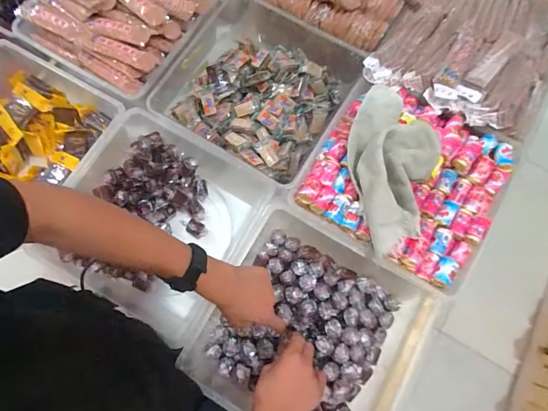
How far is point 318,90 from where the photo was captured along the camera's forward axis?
0.700 meters

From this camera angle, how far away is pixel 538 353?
3.640 ft

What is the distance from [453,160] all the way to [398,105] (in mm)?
132

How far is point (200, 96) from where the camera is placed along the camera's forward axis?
0.670 metres

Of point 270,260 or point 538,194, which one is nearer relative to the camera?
point 270,260

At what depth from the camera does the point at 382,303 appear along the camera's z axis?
63.1cm

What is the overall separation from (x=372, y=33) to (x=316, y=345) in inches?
20.86

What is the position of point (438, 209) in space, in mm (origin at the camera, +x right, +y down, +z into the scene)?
(255, 6, 581)

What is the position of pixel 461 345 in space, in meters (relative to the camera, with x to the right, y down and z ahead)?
(0.631, 0.472, 1.284)

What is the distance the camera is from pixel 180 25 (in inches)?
25.58

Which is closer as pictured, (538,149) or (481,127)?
(481,127)

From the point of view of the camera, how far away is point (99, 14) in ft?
2.015

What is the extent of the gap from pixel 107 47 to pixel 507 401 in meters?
1.386

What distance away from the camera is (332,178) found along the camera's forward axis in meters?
0.588

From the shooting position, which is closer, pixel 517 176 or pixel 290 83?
pixel 290 83

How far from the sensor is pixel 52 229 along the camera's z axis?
1.121ft

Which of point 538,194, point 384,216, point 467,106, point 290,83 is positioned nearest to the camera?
point 384,216

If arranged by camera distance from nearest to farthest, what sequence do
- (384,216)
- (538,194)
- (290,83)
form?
1. (384,216)
2. (290,83)
3. (538,194)

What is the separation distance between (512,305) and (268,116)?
1086mm

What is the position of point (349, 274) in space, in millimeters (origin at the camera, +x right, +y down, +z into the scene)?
(128, 119, 642)

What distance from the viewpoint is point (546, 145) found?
130.8cm

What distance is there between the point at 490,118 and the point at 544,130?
961 millimetres

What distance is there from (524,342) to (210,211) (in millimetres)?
1085
